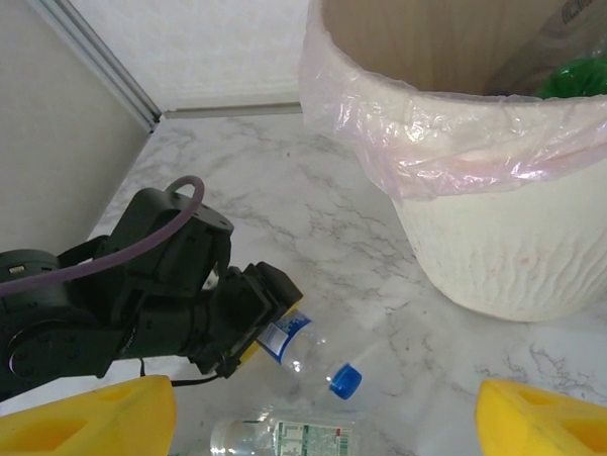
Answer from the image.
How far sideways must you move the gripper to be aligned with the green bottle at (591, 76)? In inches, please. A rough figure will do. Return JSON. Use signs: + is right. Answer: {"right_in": 7}
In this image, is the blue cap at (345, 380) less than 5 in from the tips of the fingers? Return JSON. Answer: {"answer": false}
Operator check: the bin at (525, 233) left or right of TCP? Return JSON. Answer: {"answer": "right"}
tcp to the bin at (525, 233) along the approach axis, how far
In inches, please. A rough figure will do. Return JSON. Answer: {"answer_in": 6}
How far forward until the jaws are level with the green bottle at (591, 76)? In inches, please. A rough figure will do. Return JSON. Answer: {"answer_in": 8}
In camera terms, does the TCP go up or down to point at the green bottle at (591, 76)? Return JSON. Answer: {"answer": "up"}
